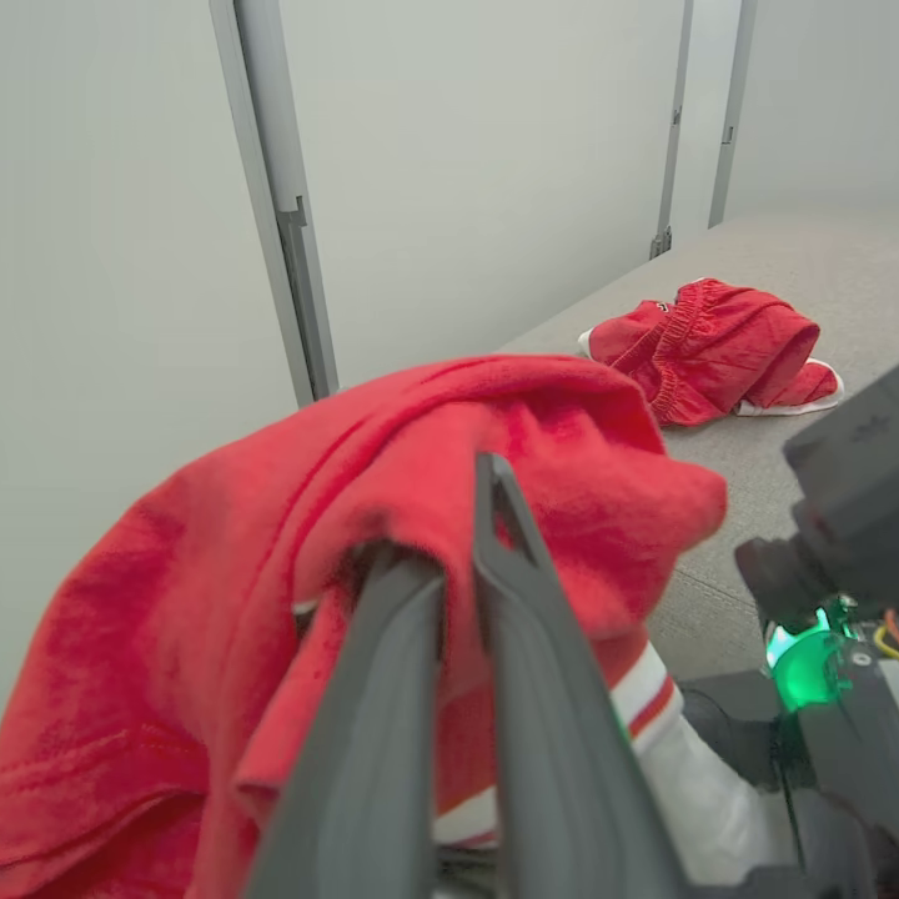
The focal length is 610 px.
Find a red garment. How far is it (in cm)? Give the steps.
Location: (713, 351)
Endpoints: (699, 279), (722, 416)
Apparent span = √((722 - 699)² + (416 - 279)²) = 139 px
Physical span ≈ 11.4 cm
Depth = focal length · physical span / apparent span = 610 · 11.4 / 139 = 50.0 cm
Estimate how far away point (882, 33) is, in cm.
108.7
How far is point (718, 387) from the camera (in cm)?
47.4
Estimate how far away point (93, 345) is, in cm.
56.4
